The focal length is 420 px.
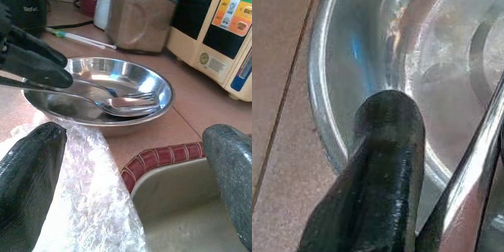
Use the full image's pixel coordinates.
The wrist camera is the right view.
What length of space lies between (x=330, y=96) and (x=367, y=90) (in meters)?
0.016

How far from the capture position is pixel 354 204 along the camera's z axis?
0.219 ft

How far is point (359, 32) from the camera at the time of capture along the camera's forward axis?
158mm

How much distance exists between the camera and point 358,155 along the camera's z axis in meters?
0.080

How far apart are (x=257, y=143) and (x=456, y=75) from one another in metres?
0.080

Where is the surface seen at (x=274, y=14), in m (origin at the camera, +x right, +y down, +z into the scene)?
(-0.049, -0.053, 0.200)

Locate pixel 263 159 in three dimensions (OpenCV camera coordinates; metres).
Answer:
(-0.042, 0.012, 0.162)

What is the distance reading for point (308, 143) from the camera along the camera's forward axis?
6.17 inches

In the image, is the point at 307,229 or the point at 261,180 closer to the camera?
the point at 307,229

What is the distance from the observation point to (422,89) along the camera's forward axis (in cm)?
15.0

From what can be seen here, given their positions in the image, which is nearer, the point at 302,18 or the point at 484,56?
the point at 484,56

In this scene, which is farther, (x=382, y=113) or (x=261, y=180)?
(x=261, y=180)

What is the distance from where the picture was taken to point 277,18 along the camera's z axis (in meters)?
0.197

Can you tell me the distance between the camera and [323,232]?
0.215 feet

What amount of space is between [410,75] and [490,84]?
1.20 inches

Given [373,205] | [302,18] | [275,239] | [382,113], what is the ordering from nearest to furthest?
[373,205], [382,113], [275,239], [302,18]

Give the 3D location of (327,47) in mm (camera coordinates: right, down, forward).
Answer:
(-18, -28, 148)

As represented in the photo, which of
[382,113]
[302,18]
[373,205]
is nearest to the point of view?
[373,205]

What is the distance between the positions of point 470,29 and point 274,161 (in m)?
0.090

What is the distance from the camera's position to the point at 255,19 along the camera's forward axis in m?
0.202

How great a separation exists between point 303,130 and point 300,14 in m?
0.062

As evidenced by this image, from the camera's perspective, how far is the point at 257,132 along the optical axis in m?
0.168
